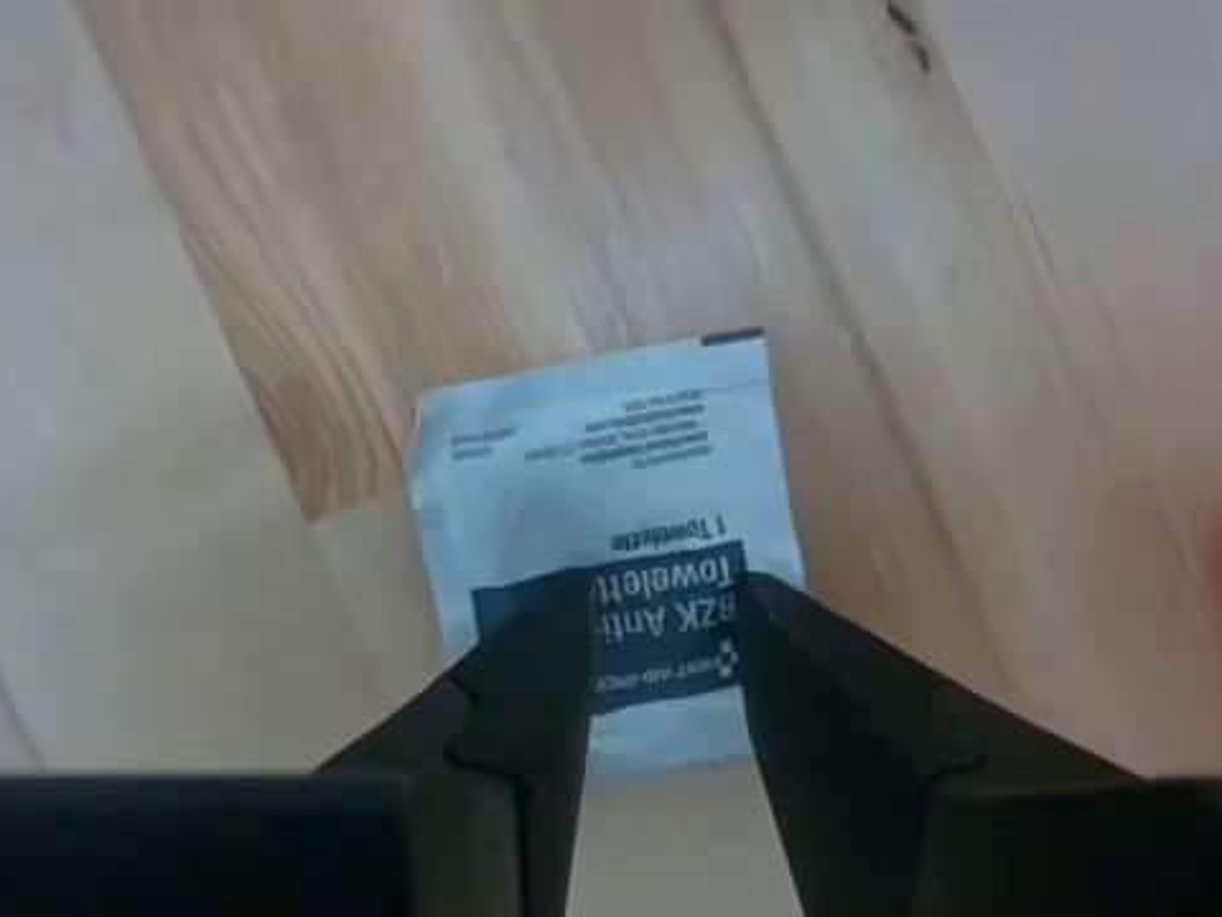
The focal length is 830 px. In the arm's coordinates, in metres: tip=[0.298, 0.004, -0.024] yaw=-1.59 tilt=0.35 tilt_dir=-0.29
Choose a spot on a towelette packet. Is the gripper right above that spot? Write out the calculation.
Towelette packet: at (586, 485)
Spot straight below the gripper: (666, 603)
Offset right in the image ≈ -0.011 m
Offset up in the image ≈ 0.017 m
Image right, in the arm's axes = (cos(yaw), sin(yaw)) = (cos(-1.59), sin(-1.59)) = (-0.019, -1.000)
Image up, in the arm's axes = (-sin(yaw), cos(yaw)) = (1.000, -0.019)
Move = offset right * image right + offset up * image up = -0.011 * (-0.019, -1.000) + 0.017 * (1.000, -0.019) = (0.017, 0.011) m
Target = tip + move = (0.298, 0.004) + (0.017, 0.011) = (0.315, 0.015) m
Length of the move = sqrt(0.017^2 + 0.011^2) = 0.02025 m
Lined up (within 0.02 m)? 0.02025 >= 0.02, so no
